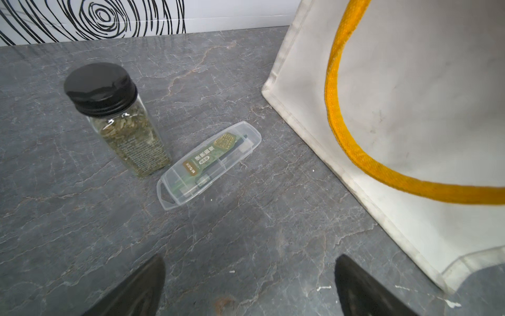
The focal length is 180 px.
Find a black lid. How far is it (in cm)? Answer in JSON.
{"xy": [99, 86], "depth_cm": 12.6}
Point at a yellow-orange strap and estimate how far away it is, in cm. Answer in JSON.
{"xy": [451, 193], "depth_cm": 13.4}
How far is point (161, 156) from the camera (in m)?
0.196
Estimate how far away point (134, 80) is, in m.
0.281
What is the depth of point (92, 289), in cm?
15.4
